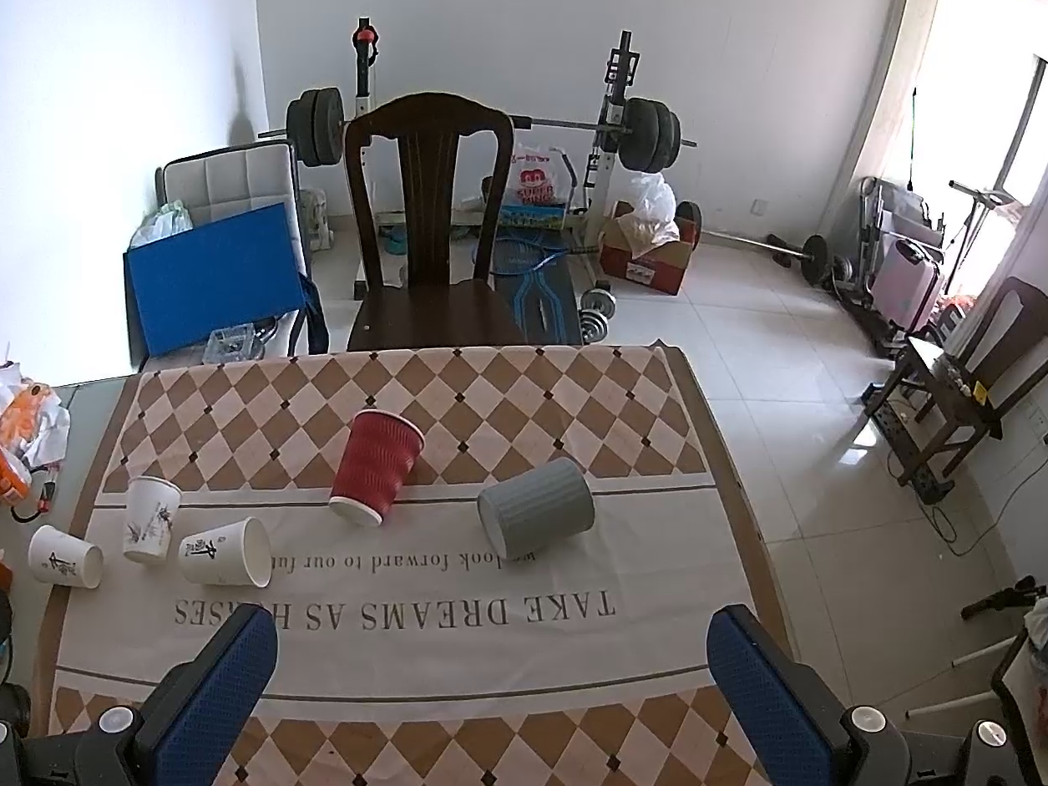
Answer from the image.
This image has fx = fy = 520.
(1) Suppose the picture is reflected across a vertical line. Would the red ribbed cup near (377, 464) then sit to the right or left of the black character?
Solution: Left.
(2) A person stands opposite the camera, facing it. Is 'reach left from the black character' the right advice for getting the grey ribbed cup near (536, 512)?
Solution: Yes.
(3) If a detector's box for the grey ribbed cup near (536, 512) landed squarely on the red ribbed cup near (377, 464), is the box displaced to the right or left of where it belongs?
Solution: Left.
